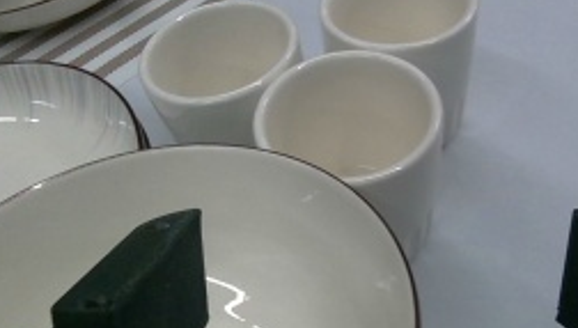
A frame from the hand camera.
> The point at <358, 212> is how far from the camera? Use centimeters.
Maybe 12.5 cm.
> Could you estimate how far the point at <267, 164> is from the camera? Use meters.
It's 0.145 m away.
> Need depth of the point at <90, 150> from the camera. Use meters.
Maybe 0.254 m.
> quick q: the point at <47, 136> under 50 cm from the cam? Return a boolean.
true
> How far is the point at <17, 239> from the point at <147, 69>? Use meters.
Roughly 0.087 m in a straight line.
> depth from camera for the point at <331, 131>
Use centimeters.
Around 20.8 cm.
